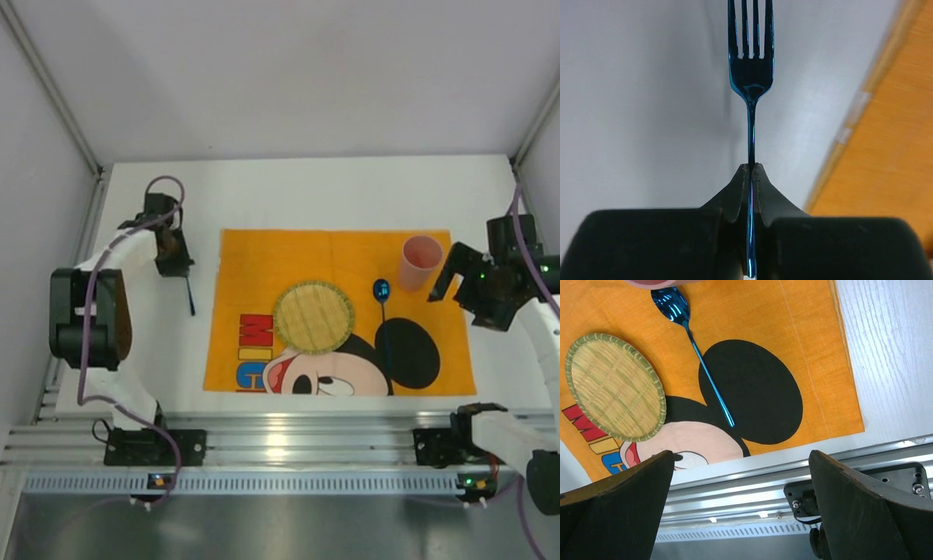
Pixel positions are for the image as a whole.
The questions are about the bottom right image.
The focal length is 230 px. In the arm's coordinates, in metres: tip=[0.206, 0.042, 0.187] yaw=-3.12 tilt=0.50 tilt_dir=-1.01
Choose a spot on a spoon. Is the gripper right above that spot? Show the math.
Spoon: pixel (697, 350)
Going straight down, the gripper lands at: (777, 381)
Error right in the picture ~ -0.111 m
Error up in the picture ~ 0.035 m
Picture right, in the arm's axes = (cos(yaw), sin(yaw)) = (cos(-3.12), sin(-3.12)) = (-1.000, -0.022)
Picture up, in the arm's axes = (-sin(yaw), cos(yaw)) = (0.022, -1.000)
Move = error right * picture right + error up * picture up = -0.111 * (-1.000, -0.022) + 0.035 * (0.022, -1.000) = (0.112, -0.033) m
Target = tip + move = (0.206, 0.042) + (0.112, -0.033) = (0.318, 0.009) m
Distance to move = sqrt(0.112**2 + (-0.033)**2) = 0.117 m
Lined up (within 0.02 m)? 0.117 >= 0.02, so no
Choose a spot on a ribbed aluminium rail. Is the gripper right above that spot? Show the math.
Ribbed aluminium rail: pixel (769, 484)
Going straight down, the gripper lands at: (777, 381)
Error right in the picture ~ -0.001 m
Error up in the picture ~ -0.183 m
Picture right, in the arm's axes = (cos(yaw), sin(yaw)) = (cos(-3.12), sin(-3.12)) = (-1.000, -0.022)
Picture up, in the arm's axes = (-sin(yaw), cos(yaw)) = (0.022, -1.000)
Move = error right * picture right + error up * picture up = -0.001 * (-1.000, -0.022) + (-0.183) * (0.022, -1.000) = (-0.003, 0.183) m
Target = tip + move = (0.206, 0.042) + (-0.003, 0.183) = (0.203, 0.225) m
Distance to move = sqrt((-0.003)**2 + 0.183**2) = 0.183 m
Lined up (within 0.02 m)? 0.183 >= 0.02, so no
